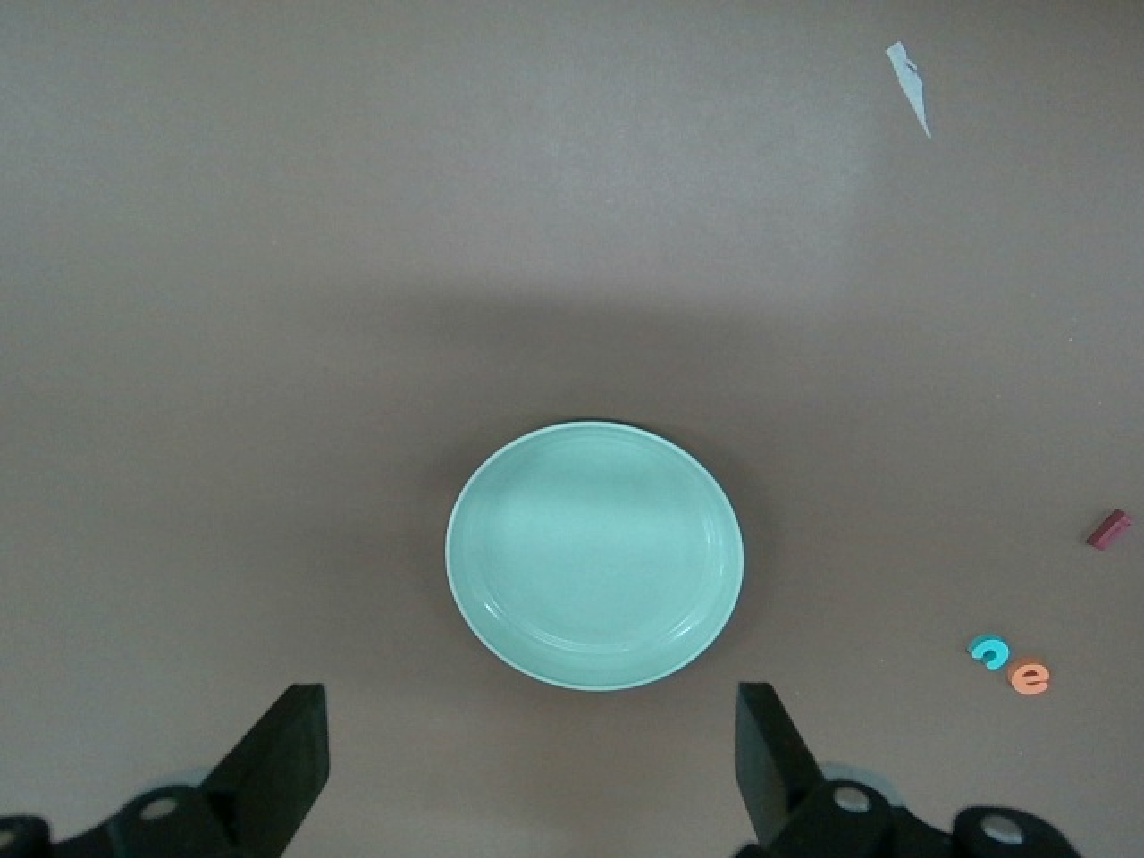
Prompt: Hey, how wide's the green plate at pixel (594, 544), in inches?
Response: It's about 7.7 inches across.

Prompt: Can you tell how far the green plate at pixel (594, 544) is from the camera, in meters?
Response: Close to 0.475 meters.

